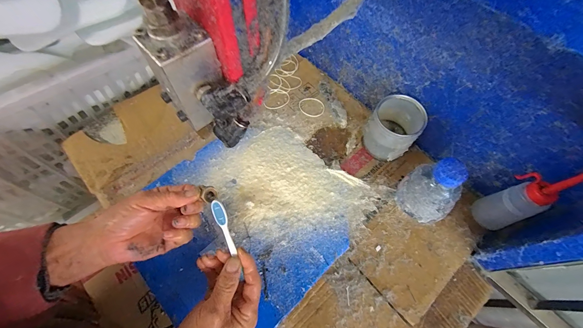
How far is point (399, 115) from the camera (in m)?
0.43
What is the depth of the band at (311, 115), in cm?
53.5
